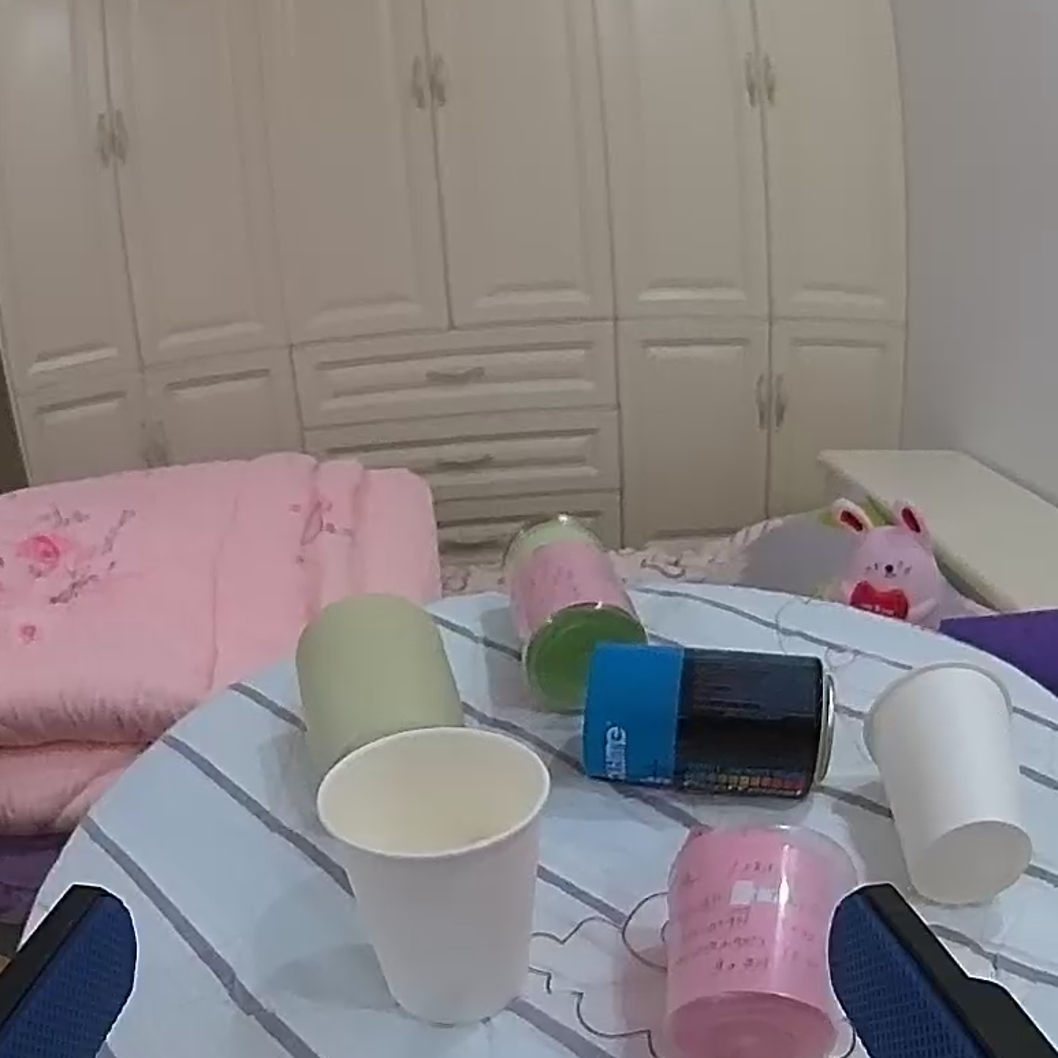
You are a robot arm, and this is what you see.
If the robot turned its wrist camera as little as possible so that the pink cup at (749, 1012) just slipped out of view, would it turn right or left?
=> left
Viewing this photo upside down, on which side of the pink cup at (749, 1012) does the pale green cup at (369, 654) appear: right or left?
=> right
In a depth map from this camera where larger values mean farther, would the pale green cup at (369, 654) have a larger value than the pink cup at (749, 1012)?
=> yes
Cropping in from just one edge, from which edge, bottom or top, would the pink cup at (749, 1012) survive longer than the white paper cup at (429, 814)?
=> top
